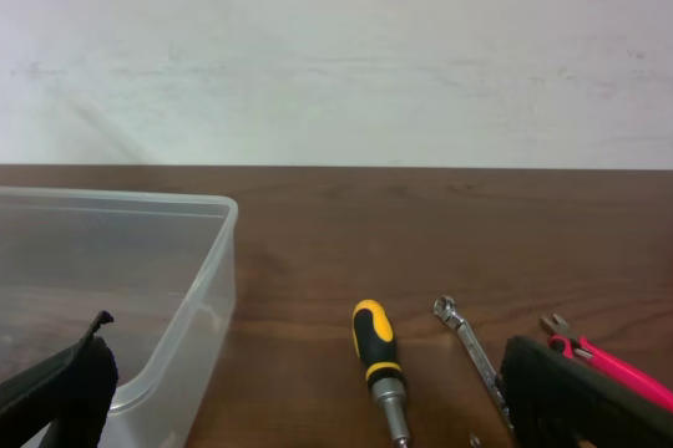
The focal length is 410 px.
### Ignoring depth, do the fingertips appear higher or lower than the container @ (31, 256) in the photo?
Lower.

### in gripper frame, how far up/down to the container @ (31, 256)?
Down by 9.4 cm.

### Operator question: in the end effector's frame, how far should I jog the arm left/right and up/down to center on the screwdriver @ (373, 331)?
Right by 4.8 cm and down by 12.0 cm.

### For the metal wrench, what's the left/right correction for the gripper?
Right by 11.7 cm.

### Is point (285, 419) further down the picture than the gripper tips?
Yes.

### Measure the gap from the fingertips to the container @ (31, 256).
Around 33.0 cm.

